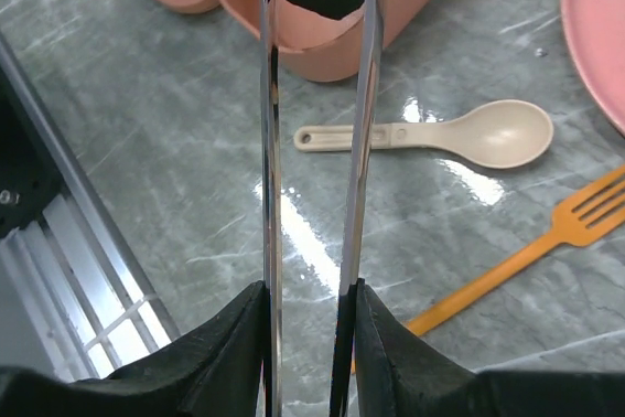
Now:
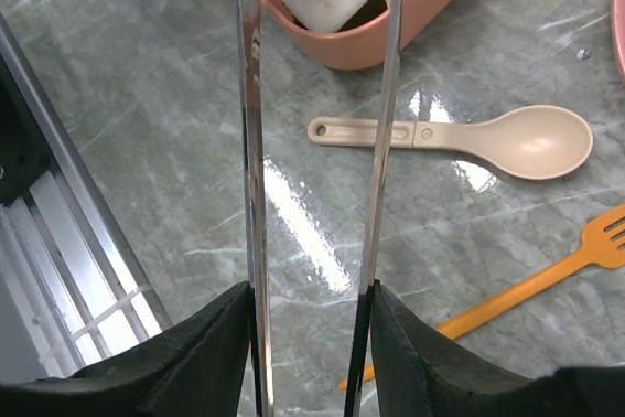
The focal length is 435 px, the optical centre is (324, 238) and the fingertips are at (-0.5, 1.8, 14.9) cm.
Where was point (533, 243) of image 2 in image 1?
[507, 228]
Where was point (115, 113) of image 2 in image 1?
[119, 136]
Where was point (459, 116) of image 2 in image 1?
[431, 116]
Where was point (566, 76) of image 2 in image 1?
[526, 73]
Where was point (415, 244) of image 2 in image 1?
[398, 237]
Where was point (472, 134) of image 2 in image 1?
[443, 131]
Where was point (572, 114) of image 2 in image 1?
[533, 106]
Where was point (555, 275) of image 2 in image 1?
[528, 256]
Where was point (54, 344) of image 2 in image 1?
[68, 356]
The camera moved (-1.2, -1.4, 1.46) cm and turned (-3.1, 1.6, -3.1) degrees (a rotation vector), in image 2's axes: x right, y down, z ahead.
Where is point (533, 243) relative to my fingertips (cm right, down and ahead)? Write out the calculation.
Match in image 1: (507, 228)
Lens distortion: small
With the camera's turn undone = (507, 228) rotated by (3.1, -1.6, 3.1) degrees = (494, 214)
Disparity in x = 494 − 533 = -39 px
Pixels from centre = 494 − 324 = 170 px
Depth = (focal length × move right − pixels from centre × move ahead) / disparity = (435 × (-1.2) − 170 × 1.46) / (-39) = (-522 − 248.2) / (-39) = -770.2 / (-39) = 19.7 cm
Right of the camera = (x − centre x) × depth / focal length = (533 − 324) × 19.7 / 435 = 9.5 cm
Down from the camera = (y − centre y) × depth / focal length = (243 − 238) × 19.7 / 435 = 0.2 cm
From the fingertips = (right, down, depth) − fingertips = (9.5, 0.2, 19.7) − (-0.5, 1.8, 14.9) = (10.0, -1.6, 4.8) cm
Between the fingers? no
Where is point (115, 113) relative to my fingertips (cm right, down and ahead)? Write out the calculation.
Match in image 1: (119, 136)
Lens distortion: small
With the camera's turn undone = (119, 136) rotated by (3.1, -1.6, 3.1) degrees = (107, 98)
Disparity in y = 98 − 113 = -15 px
Pixels from centre = 98 − 238 = -140 px
Depth = (focal length × move down − pixels from centre × move ahead) / disparity = (435 × (-1.4) − (-140) × 1.46) / (-15) = (-609 − (-204.4)) / (-15) = -404.6 / (-15) = 27.0 cm
Right of the camera ≈ -13.1 cm
Down from the camera ≈ -7.9 cm
From the fingertips = (right, down, depth) − fingertips = (-13.1, -7.9, 27.0) − (-0.5, 1.8, 14.9) = (-12.6, -9.7, 12.1) cm
Between the fingers? no
